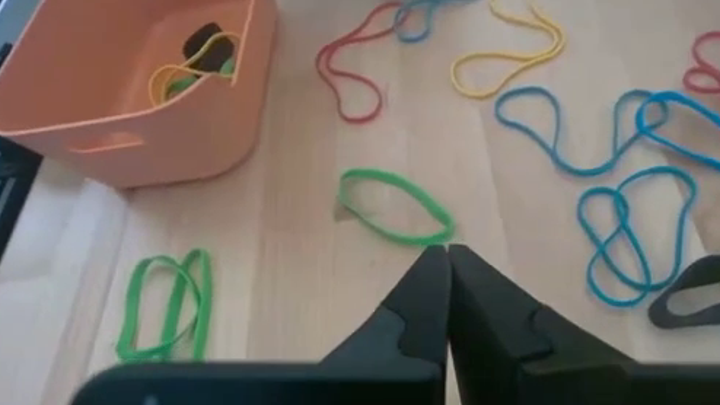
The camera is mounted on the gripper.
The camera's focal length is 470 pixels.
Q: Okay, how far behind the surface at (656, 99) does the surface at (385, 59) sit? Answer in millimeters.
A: 75 millimetres
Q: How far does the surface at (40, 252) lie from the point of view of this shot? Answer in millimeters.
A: 325 millimetres
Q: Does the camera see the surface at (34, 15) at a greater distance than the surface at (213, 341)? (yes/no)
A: yes
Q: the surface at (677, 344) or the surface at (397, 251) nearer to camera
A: the surface at (677, 344)
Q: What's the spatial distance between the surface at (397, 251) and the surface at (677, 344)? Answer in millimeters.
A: 139 millimetres
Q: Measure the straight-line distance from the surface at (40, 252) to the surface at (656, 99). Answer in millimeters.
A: 399 millimetres
